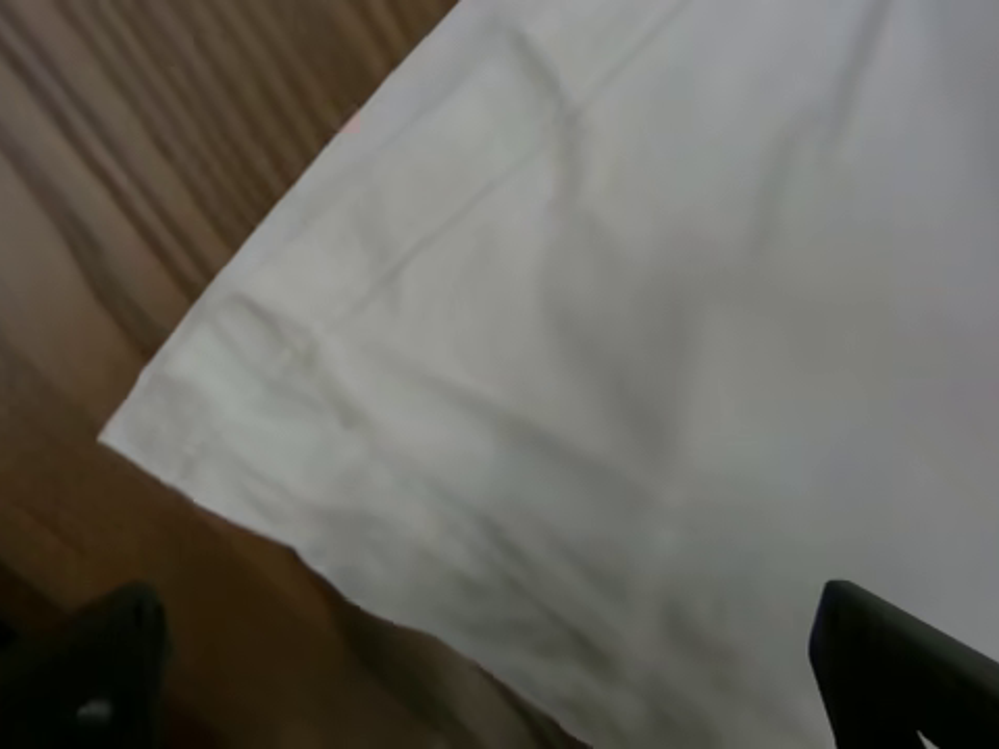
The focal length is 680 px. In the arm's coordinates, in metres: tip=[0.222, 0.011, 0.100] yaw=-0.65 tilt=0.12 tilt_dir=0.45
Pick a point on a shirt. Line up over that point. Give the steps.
Shirt: pixel (723, 313)
Going straight down, the gripper lands at: (471, 363)
Error right in the image ≈ 0.073 m
Error up in the image ≈ 0.015 m
Image right, in the arm's axes = (cos(yaw), sin(yaw)) = (cos(-0.65), sin(-0.65)) = (0.796, -0.605)
Image up, in the arm's axes = (-sin(yaw), cos(yaw)) = (0.605, 0.796)
Move = error right · image right + error up · image up = 0.073 · (0.796, -0.605) + 0.015 · (0.605, 0.796) = (0.067, -0.032) m
New position = tip + move = (0.222, 0.011) + (0.067, -0.032) = (0.289, -0.021) m
Distance to move = √(0.067² + (-0.032)²) = 0.074 m
Already lined up (within 0.02 m)? 0.074 ≥ 0.02, so no
